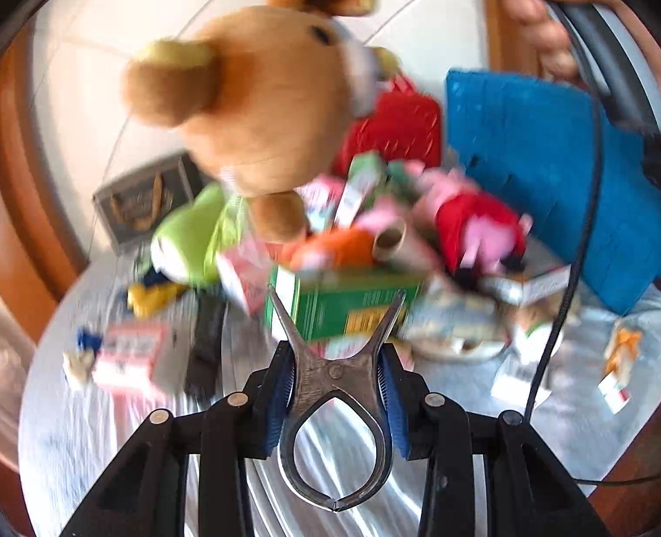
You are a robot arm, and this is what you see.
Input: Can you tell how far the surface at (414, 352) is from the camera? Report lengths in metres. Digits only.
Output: 0.268
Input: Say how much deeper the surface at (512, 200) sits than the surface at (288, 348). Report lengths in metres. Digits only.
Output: 0.283
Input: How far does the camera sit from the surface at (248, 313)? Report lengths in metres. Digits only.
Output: 0.335
